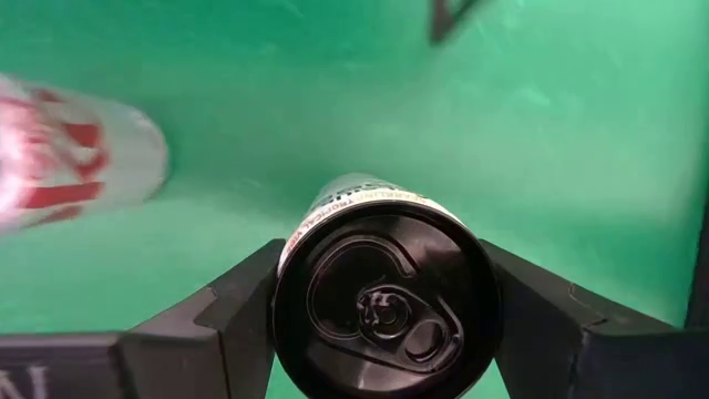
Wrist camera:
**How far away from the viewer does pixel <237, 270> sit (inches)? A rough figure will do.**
3in.

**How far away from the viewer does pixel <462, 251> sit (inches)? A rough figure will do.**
3in.

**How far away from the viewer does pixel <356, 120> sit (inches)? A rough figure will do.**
10in.

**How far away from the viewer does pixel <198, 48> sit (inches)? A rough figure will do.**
9in.

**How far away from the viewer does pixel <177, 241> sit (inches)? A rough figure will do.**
10in.

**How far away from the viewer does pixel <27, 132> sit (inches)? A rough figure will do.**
5in.

